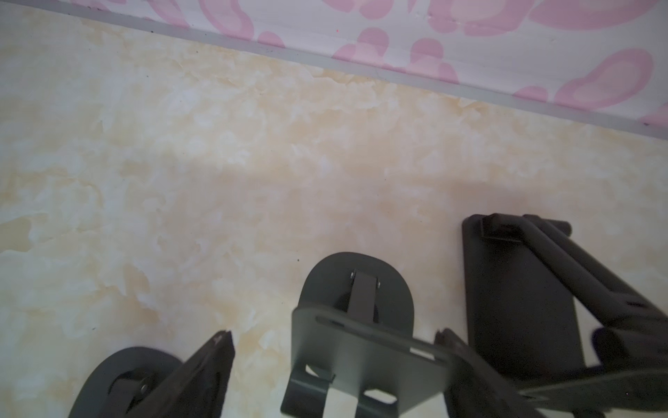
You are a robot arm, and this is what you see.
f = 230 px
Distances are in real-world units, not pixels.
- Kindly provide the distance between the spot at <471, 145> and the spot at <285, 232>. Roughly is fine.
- about 18 centimeters
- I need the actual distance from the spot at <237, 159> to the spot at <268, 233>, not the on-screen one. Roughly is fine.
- about 7 centimeters
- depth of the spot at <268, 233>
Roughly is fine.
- about 19 centimeters
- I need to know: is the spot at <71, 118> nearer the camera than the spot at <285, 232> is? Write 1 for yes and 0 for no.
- 0
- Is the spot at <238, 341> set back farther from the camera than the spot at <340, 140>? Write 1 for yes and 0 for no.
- 0
